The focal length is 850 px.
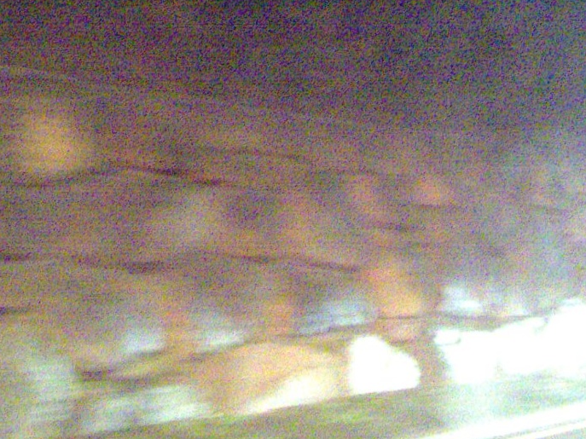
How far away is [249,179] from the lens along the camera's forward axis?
713 centimetres

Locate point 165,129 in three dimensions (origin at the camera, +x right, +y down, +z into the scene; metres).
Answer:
(-0.99, -0.67, 6.53)

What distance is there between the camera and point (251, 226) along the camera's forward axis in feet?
22.9

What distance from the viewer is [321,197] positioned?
752 centimetres

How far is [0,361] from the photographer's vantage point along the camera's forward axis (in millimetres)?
5292

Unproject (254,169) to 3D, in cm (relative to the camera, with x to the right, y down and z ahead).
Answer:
(-33, -41, 715)

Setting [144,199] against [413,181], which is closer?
[144,199]

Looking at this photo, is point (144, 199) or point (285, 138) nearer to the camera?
point (144, 199)

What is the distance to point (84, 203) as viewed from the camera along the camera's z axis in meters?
5.96

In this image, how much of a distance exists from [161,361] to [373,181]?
9.41 ft

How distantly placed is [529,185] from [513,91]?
6992 mm

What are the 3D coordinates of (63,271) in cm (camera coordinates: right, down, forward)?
(-161, 35, 586)

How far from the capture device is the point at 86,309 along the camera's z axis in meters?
5.78

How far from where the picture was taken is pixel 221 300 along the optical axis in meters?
6.67

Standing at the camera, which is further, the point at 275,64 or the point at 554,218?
the point at 275,64

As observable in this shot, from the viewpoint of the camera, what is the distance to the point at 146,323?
6131 mm

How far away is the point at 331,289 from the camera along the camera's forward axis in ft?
24.3

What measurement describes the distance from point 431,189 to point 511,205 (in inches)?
51.6

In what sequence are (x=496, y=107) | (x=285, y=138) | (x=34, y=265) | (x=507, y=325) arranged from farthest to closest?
(x=496, y=107) > (x=507, y=325) > (x=285, y=138) > (x=34, y=265)

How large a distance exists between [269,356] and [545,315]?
4328 mm

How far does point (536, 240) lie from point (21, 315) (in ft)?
20.4

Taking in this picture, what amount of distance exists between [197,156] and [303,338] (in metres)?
1.80

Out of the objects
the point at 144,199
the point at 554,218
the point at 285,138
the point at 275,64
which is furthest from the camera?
the point at 275,64
